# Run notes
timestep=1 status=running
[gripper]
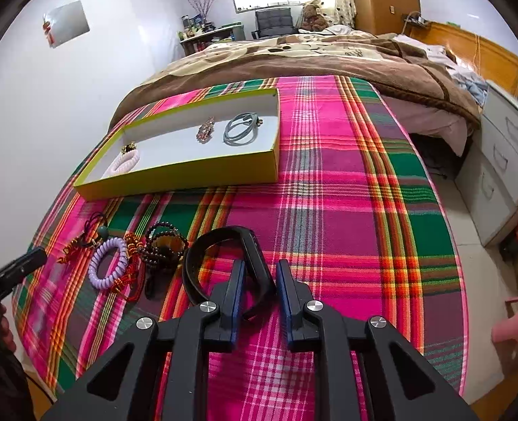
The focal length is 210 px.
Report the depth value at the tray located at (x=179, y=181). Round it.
Somewhere near 18 centimeters.
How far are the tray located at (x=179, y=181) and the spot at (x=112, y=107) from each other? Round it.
Around 180 centimeters, point to point.
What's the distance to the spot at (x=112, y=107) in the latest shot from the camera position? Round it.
127 centimeters from the camera.
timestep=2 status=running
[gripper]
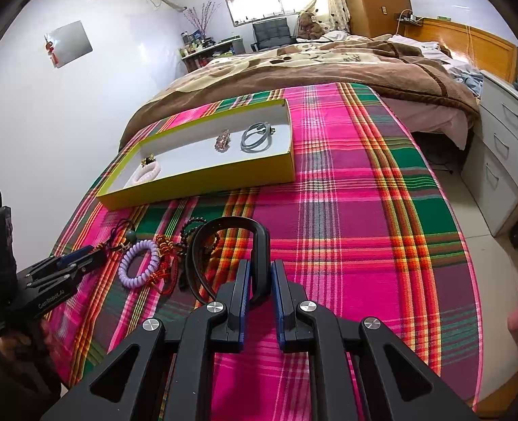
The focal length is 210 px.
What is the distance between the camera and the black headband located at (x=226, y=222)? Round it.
About 15 centimeters.
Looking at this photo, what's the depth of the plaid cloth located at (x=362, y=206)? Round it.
Its depth is about 16 centimeters.
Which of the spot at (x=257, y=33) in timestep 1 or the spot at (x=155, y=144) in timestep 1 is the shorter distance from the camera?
The nearer one is the spot at (x=155, y=144) in timestep 1.
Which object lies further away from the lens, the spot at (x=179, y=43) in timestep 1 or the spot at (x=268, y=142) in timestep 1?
The spot at (x=179, y=43) in timestep 1 is farther.
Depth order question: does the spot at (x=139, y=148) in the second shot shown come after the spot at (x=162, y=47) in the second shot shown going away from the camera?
No.
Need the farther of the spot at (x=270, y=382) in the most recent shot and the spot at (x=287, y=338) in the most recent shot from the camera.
The more distant is the spot at (x=270, y=382) in the most recent shot.
